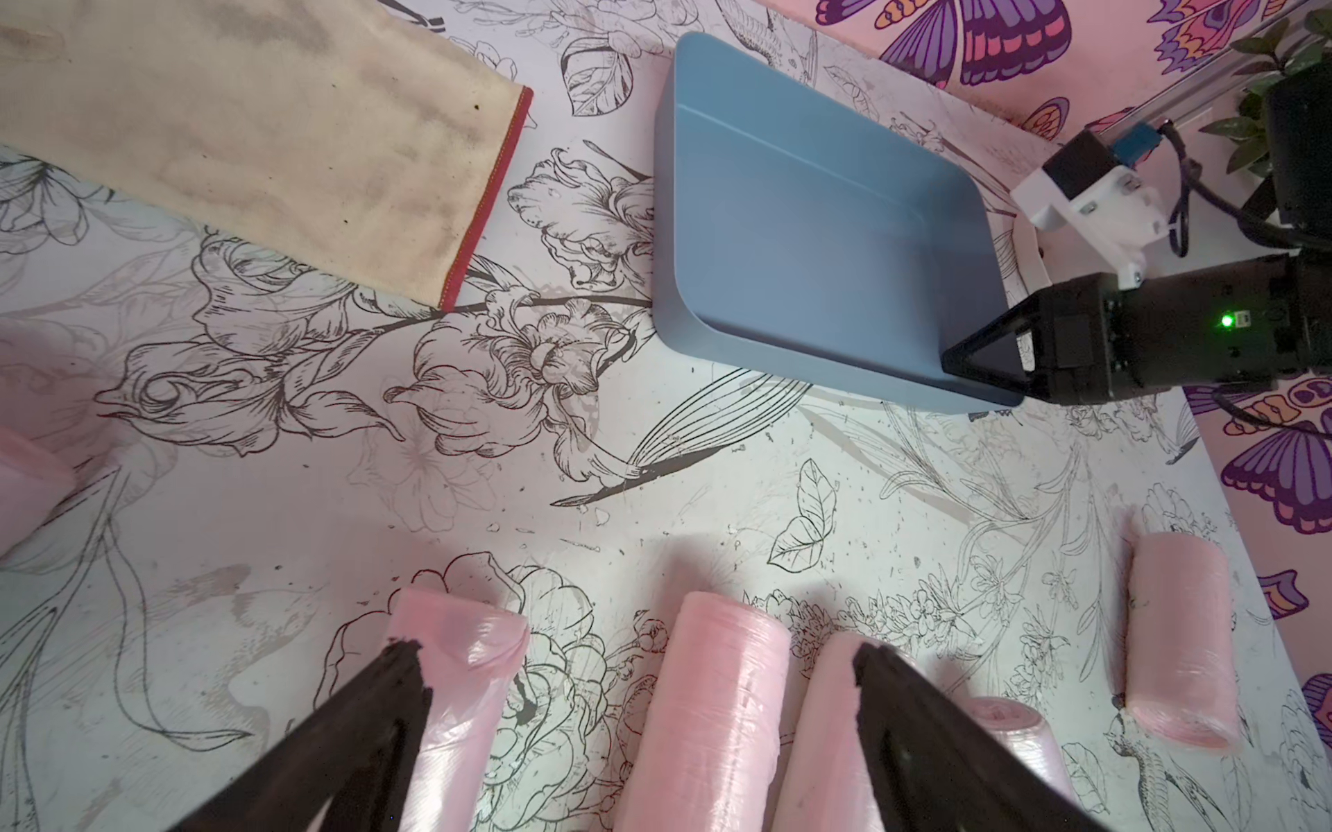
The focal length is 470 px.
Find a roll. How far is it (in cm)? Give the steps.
Location: (705, 767)
Endpoints: (649, 708), (779, 741)
Span in the image = sqrt((779 - 649)^2 + (741 - 708)^2) = 134 px
Physical span: about 4.9 cm
Depth = focal length * physical span / span in the image = 470 * 4.9 / 134 = 17.2 cm
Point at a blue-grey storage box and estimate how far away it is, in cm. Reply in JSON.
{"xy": [825, 270], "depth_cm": 31.7}
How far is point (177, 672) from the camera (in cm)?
14.7
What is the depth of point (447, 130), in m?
0.220
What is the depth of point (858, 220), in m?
0.346
